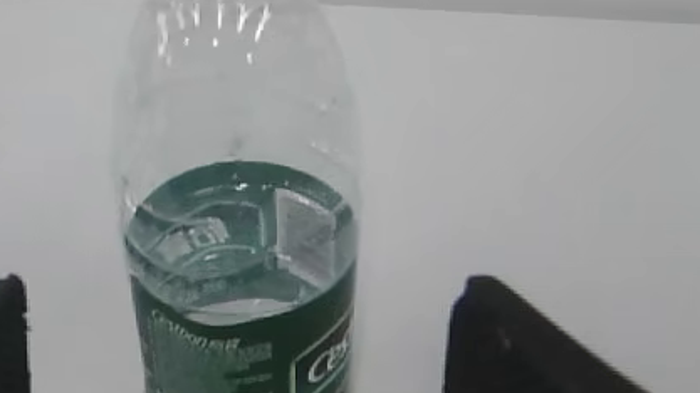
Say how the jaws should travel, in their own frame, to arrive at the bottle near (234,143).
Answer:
right: 0.5 cm; down: 8.5 cm; forward: 23.9 cm
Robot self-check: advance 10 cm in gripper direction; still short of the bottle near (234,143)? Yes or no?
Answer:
yes
